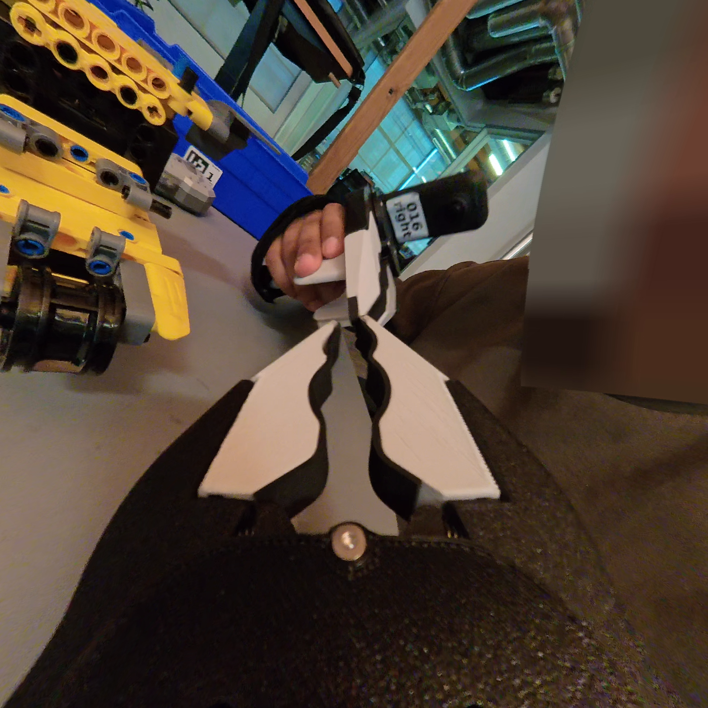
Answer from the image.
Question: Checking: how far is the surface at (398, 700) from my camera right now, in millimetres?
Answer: 37 mm

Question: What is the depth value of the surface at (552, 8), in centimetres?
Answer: 189.3 cm

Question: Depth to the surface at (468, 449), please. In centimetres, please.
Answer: 7.3 cm

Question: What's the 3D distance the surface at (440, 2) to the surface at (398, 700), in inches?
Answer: 129.4 in

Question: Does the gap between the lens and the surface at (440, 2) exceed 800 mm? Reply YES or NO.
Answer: YES

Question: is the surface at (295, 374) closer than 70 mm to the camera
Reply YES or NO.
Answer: NO

